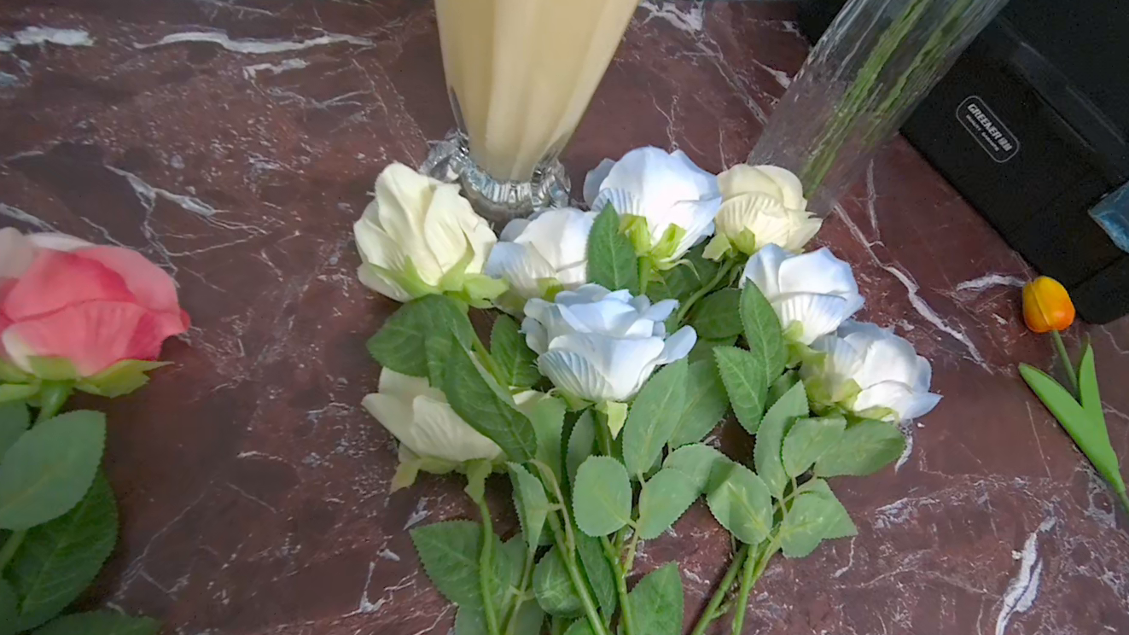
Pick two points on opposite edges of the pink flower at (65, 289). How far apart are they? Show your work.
True span ~ 4.7 cm
Endpoints: (51, 357), (77, 238)
Span in the image = sqrt((77 - 51)**2 + (357 - 238)**2) = 122 px
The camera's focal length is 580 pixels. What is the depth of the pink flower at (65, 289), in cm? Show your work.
Distance from the camera = focal length * true span / span in the image = 580 * 4.7 / 122 = 22.3 cm
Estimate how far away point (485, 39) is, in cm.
24.7
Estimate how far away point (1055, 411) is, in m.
0.459
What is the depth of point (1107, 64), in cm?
42.1
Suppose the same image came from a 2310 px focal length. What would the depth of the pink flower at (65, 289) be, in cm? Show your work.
Distance from the camera = focal length * true span / span in the image = 2310 * 4.7 / 122 = 89.0 cm
